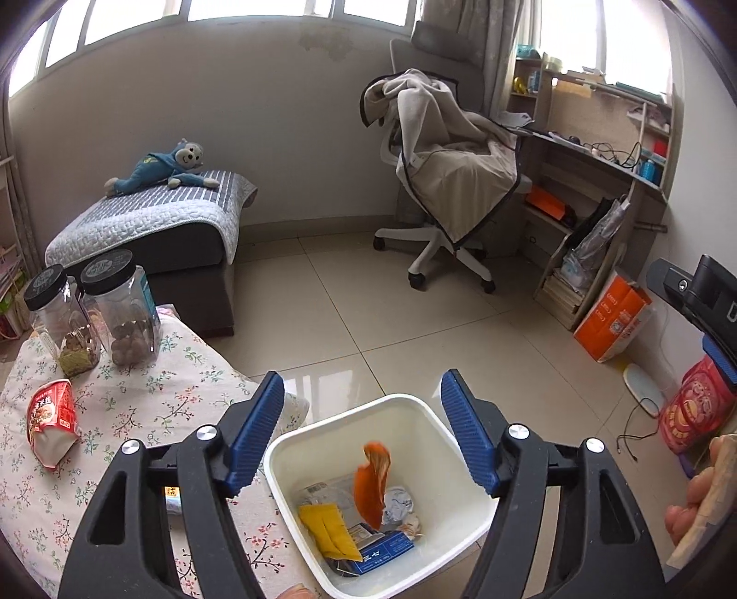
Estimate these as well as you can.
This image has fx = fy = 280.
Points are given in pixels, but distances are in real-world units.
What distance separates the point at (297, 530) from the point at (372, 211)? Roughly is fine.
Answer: 137 centimetres.
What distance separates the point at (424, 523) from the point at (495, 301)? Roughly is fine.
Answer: 89 centimetres.
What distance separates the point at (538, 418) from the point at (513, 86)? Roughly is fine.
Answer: 169 centimetres.
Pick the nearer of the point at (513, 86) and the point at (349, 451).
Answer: The point at (349, 451).
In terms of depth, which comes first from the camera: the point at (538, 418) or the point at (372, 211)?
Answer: The point at (538, 418).
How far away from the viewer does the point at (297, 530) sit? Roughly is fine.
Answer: 21 centimetres.
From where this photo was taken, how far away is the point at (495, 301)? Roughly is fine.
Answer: 105 centimetres.
